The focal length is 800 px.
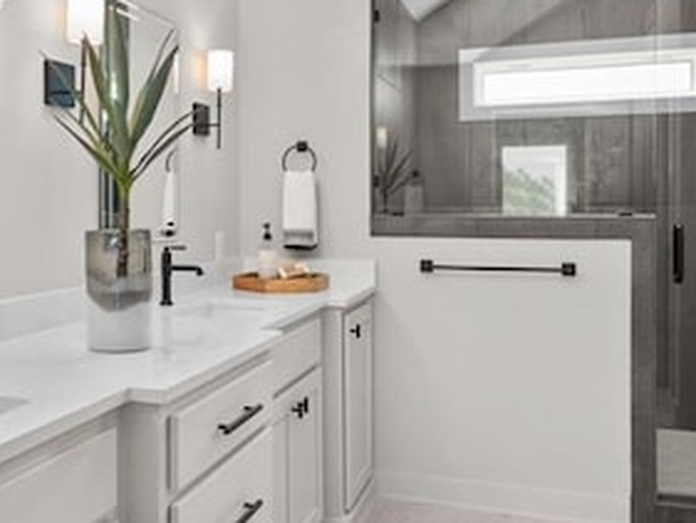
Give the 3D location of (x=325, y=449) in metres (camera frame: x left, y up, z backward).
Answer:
(0.09, -0.66, -2.85)

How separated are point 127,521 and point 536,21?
8.95 feet

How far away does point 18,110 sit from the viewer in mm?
1989

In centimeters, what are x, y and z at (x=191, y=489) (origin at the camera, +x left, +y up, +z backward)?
(31, -45, -158)

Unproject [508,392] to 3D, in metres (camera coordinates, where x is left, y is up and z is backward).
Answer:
(-0.62, -0.52, -3.32)

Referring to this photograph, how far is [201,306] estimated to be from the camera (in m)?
2.69

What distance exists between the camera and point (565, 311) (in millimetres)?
3248

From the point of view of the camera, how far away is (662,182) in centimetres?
327

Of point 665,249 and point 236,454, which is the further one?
point 665,249

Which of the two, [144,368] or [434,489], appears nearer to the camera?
[144,368]

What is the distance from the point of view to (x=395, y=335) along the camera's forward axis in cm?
343

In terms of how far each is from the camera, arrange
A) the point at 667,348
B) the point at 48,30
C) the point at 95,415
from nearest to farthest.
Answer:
the point at 95,415, the point at 48,30, the point at 667,348

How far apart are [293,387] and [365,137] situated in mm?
1356

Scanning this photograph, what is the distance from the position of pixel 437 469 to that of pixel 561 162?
4.43 feet

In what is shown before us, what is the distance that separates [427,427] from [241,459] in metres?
1.68

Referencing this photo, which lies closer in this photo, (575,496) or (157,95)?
(157,95)

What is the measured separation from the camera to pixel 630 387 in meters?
3.20

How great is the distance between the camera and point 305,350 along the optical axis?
263 centimetres

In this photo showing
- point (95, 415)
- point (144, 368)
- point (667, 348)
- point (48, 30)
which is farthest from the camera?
point (667, 348)

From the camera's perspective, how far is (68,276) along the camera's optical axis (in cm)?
222

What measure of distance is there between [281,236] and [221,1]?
3.45 ft

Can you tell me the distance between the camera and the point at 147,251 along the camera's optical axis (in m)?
1.80

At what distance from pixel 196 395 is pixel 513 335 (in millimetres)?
1950
